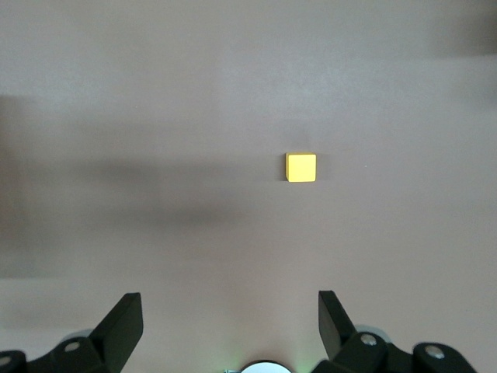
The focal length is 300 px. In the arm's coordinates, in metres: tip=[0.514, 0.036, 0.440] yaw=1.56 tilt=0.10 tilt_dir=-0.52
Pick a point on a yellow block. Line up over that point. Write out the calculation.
Yellow block: pixel (300, 163)
Going straight down, the gripper lands at: (254, 171)
Error right in the image ≈ 0.086 m
Error up in the image ≈ 0.021 m
Image right, in the arm's axes = (cos(yaw), sin(yaw)) = (cos(1.56), sin(1.56)) = (0.011, 1.000)
Image up, in the arm's axes = (-sin(yaw), cos(yaw)) = (-1.000, 0.011)
Move = error right × image right + error up × image up = 0.086 × (0.011, 1.000) + 0.021 × (-1.000, 0.011) = (-0.020, 0.086) m
Target = tip + move = (0.514, 0.036) + (-0.020, 0.086) = (0.494, 0.122) m
Length of the move = √((-0.020)² + 0.086²) = 0.088 m
Lined up before the move (within 0.02 m)? 0.088 ≥ 0.02, so no
